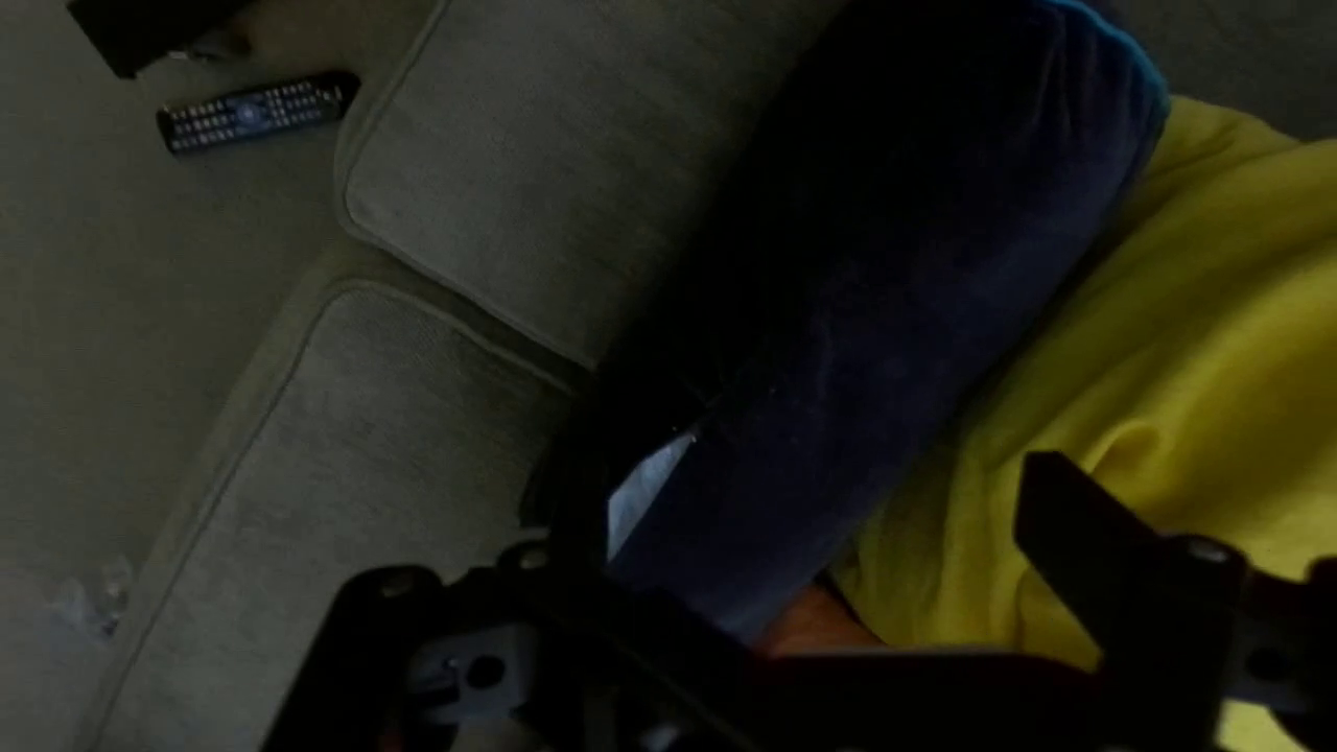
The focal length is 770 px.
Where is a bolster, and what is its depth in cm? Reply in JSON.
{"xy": [855, 302], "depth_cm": 37.6}
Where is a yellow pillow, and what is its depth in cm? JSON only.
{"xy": [1200, 346], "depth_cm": 34.1}
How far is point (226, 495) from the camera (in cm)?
52.8
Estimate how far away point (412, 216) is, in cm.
47.9
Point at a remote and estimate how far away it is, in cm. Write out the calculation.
Location: (256, 110)
Opposite edges: (255, 86), (265, 137)
Apparent span = sqrt((265 - 255)^2 + (137 - 86)^2) = 52 px
Actual span: about 5.5 cm
Depth = focal length * actual span / apparent span = 770 * 5.5 / 52 = 81.4 cm
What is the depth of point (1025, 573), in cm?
37.3
